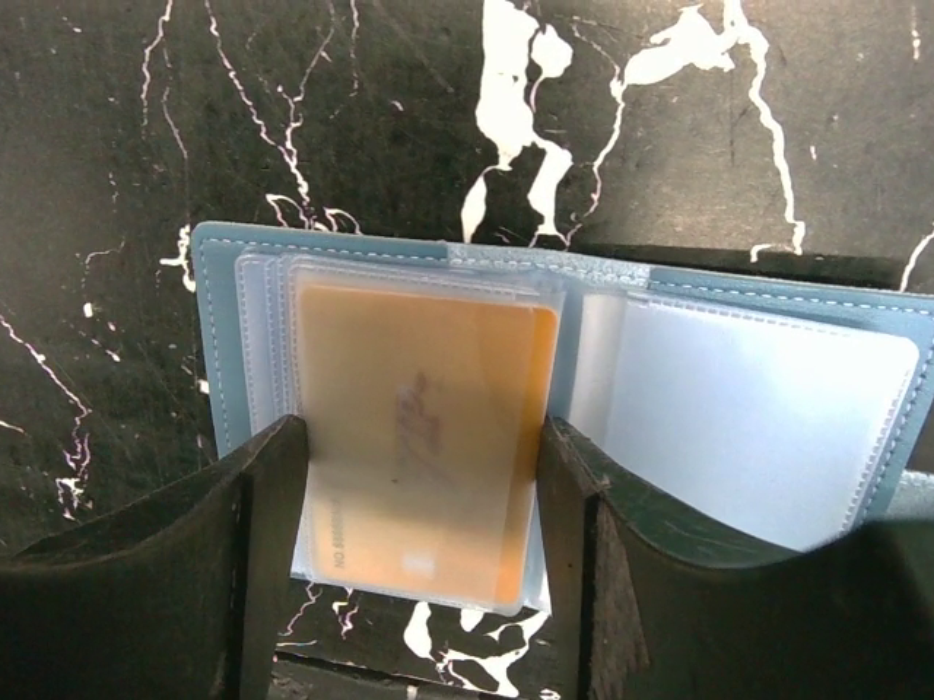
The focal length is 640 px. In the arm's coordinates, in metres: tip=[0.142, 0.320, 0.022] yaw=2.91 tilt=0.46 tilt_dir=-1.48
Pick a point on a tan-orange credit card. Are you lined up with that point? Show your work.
Tan-orange credit card: pixel (423, 368)
Going straight down, the gripper lands at: (420, 431)
Gap right in the picture ≈ 0.002 m
Gap up in the picture ≈ 0.020 m
Picture right, in the arm's axes = (cos(yaw), sin(yaw)) = (cos(2.91), sin(2.91)) = (-0.973, 0.230)
Picture up, in the arm's axes = (-sin(yaw), cos(yaw)) = (-0.230, -0.973)
Move = gap right × picture right + gap up × picture up = 0.002 × (-0.973, 0.230) + 0.020 × (-0.230, -0.973) = (-0.007, -0.019) m
Target = tip + move = (0.142, 0.320) + (-0.007, -0.019) = (0.135, 0.301) m
Distance to move = √((-0.007)² + (-0.019)²) = 0.02025 m
Lined up (within 0.02 m)? 0.02025 ≥ 0.02, so no
